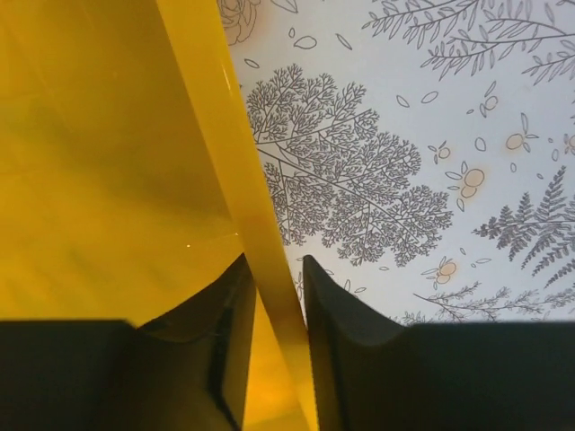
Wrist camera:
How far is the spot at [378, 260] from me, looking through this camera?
19.8cm

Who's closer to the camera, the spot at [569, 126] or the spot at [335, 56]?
The spot at [335, 56]

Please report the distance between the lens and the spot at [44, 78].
12.9cm

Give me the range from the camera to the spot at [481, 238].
19.9cm

